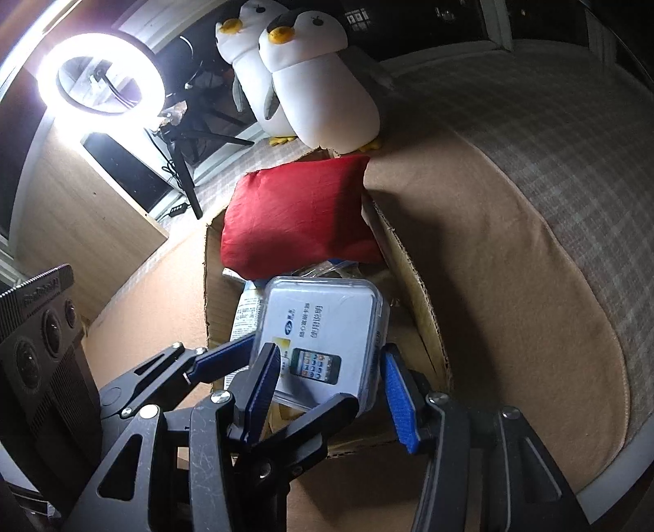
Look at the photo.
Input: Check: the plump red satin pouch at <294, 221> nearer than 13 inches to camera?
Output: yes
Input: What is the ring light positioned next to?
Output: The ring light is next to two penguin plush toys.
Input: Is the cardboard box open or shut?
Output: Open
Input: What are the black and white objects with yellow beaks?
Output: Penguin plush toys
